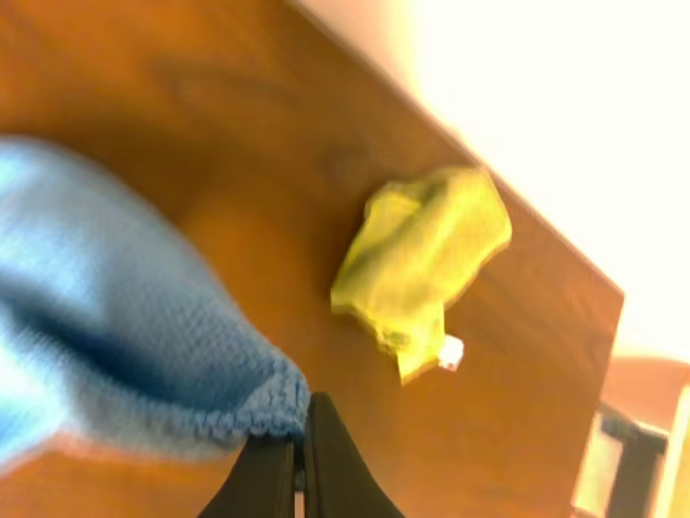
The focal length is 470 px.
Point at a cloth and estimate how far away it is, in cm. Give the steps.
Location: (434, 230)
Edge pixels: (372, 329), (471, 168)
Apparent size = sqrt((471 - 372)^2 + (329 - 168)^2) = 189 px
True size ≈ 15.2 cm
Depth = focal length * true size / apparent size = 470 * 15.2 / 189 = 37.8 cm
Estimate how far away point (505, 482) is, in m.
0.528
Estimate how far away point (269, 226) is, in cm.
33.9
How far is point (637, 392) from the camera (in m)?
0.748
